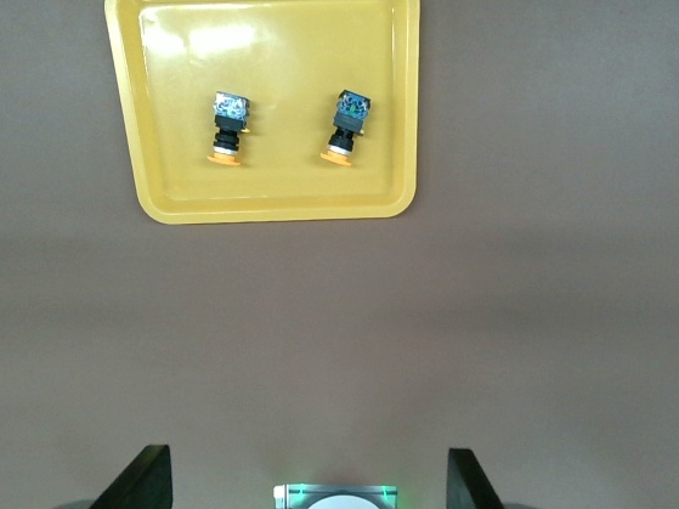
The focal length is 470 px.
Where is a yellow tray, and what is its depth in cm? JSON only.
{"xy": [287, 51], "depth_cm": 53.5}
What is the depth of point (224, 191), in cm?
58.7
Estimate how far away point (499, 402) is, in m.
0.694
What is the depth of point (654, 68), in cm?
54.3
